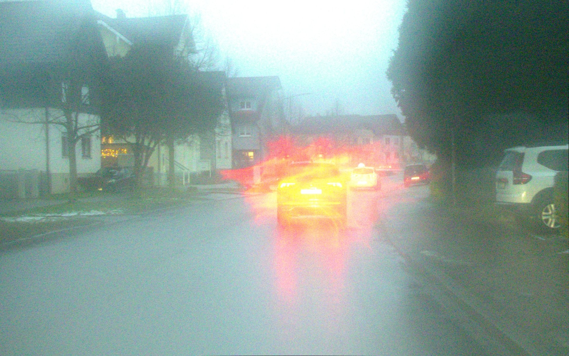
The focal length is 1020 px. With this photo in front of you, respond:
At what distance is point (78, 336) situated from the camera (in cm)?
886

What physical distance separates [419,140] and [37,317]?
30.2 metres

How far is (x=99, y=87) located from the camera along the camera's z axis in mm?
37910

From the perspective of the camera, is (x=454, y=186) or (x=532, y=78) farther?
(x=454, y=186)

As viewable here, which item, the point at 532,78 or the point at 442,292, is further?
the point at 532,78

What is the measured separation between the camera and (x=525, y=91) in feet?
70.3

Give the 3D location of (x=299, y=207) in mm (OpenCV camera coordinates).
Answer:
(424, 811, 25202)

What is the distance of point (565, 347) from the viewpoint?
7.69 metres

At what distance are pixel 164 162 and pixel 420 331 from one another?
215 feet

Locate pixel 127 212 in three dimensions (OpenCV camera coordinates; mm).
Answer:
(-4991, 1217, 32767)

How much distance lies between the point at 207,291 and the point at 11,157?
4250cm

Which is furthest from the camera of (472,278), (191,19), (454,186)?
(191,19)

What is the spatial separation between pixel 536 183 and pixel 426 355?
37.2 feet

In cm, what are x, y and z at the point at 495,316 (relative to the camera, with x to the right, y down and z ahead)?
(193, 128, 919)

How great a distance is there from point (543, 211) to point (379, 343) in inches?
434

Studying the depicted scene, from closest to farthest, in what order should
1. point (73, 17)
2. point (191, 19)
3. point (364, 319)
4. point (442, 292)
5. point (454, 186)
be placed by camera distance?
point (364, 319)
point (442, 292)
point (454, 186)
point (73, 17)
point (191, 19)

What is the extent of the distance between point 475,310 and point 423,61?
17529 mm

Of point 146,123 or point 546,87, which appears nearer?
point 546,87

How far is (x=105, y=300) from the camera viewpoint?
11013 millimetres

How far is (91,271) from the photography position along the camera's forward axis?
14.3m

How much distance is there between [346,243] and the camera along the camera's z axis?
25.0 metres

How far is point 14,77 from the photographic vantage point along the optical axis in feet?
72.9

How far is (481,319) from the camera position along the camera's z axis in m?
9.31
